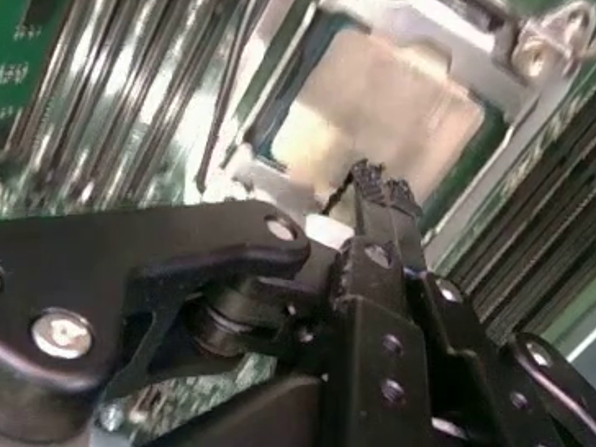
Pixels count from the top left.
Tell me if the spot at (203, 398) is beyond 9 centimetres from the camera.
Yep
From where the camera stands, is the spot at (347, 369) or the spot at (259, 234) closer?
The spot at (347, 369)
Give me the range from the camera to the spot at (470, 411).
9.2 centimetres
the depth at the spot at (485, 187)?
17.5 centimetres
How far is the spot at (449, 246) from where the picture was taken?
18.5 centimetres
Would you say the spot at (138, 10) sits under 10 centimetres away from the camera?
Nope
